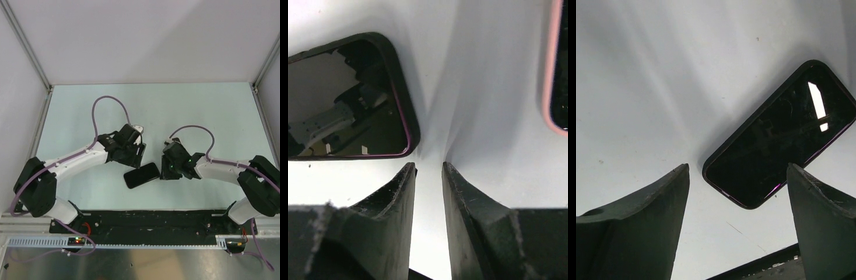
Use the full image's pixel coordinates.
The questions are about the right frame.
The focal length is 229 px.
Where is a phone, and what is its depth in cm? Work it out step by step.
Position in the image: (782, 133)
Endpoints: (724, 196), (840, 81)
Apparent size = sqrt((840 - 724)^2 + (196 - 81)^2) = 163 px
Actual size: about 15.1 cm
Depth = focal length * actual size / apparent size = 229 * 15.1 / 163 = 21.2 cm
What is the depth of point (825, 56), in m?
0.20
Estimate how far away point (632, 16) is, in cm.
17.3
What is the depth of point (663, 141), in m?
0.21
